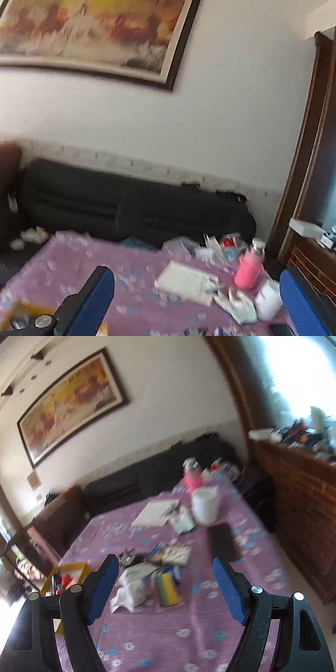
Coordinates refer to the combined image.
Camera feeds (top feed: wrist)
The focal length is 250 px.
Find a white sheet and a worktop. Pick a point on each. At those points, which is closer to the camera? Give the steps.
White sheet: at (185, 278), depth ~ 83.5 cm
Worktop: at (134, 290), depth ~ 69.7 cm
Comparison: 69.7 < 83.5
Answer: worktop
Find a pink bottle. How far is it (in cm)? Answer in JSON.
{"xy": [247, 271], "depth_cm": 84.4}
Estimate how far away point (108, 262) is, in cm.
80.5
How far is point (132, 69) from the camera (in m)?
1.69
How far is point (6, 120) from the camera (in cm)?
156.7
